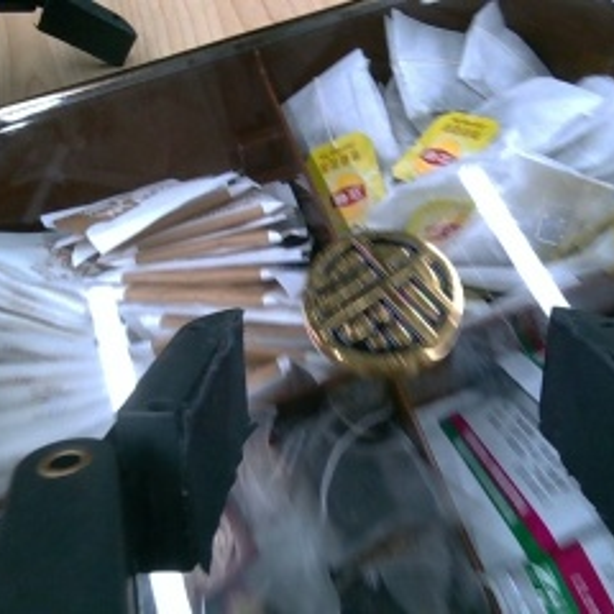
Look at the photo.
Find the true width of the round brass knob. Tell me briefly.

3.3 cm wide.

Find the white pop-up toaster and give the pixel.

I can't see the white pop-up toaster here.

